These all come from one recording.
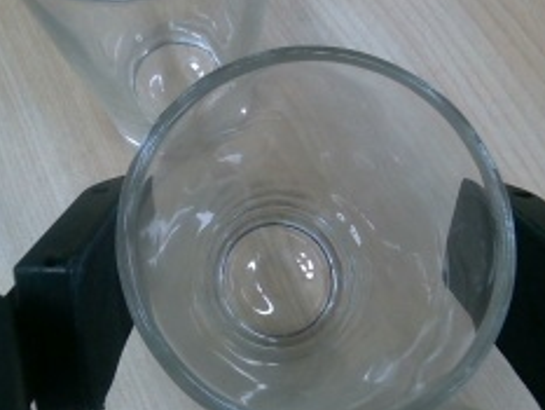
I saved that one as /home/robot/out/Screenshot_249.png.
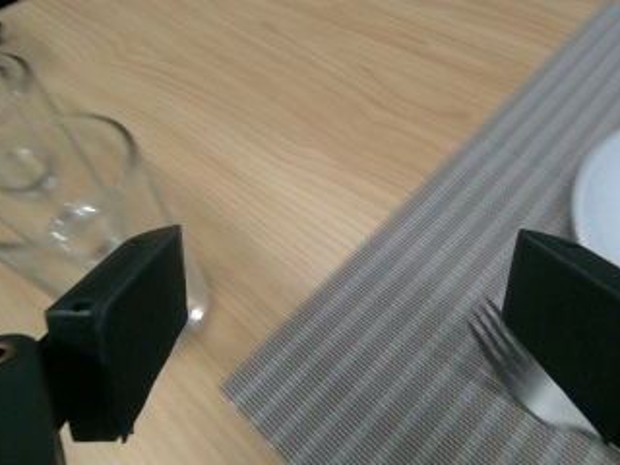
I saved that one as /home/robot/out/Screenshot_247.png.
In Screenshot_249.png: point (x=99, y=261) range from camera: 76 mm
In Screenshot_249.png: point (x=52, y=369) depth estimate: 71 mm
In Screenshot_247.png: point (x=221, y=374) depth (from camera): 208 mm
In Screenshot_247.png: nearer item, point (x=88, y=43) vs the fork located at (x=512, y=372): the fork located at (x=512, y=372)
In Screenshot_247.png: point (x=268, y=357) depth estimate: 211 mm
